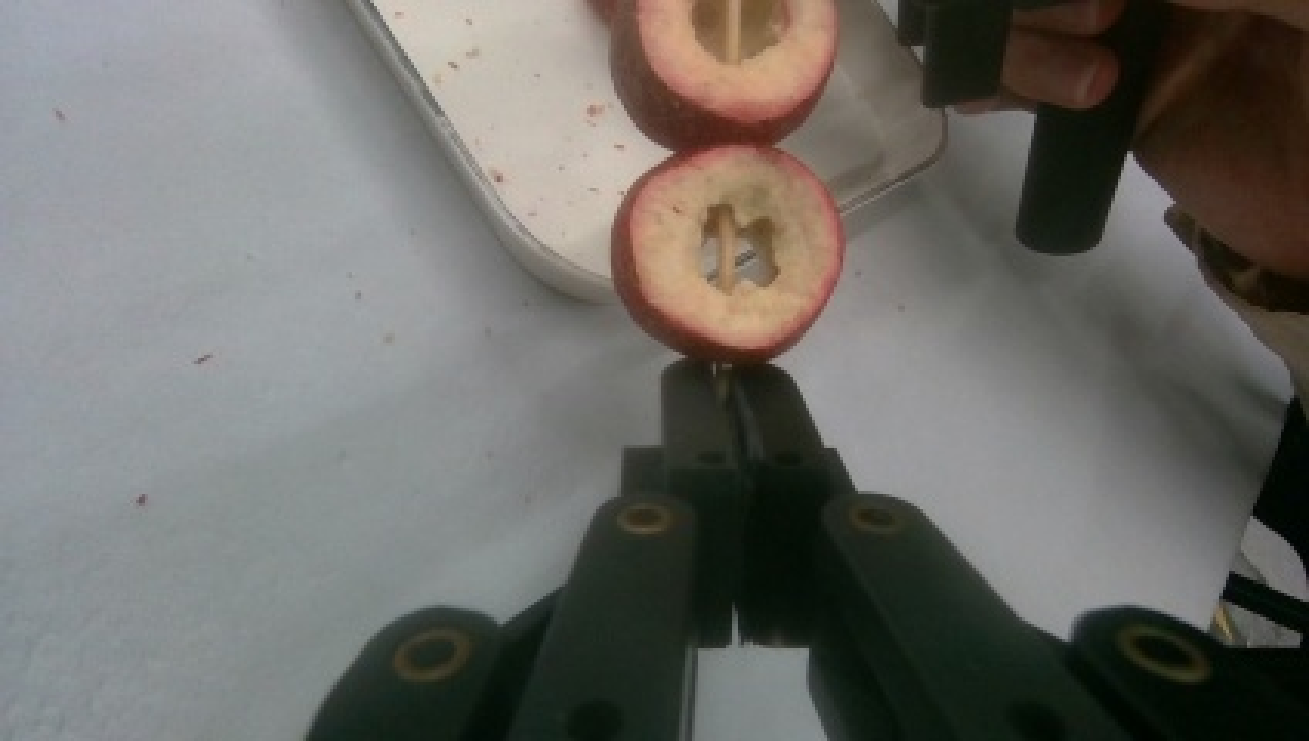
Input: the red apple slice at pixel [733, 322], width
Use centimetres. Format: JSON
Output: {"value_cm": 3.2}
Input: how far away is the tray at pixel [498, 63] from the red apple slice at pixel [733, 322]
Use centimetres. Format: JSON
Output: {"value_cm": 9.6}
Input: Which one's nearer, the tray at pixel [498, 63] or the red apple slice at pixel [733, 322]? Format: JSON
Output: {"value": "red apple slice"}
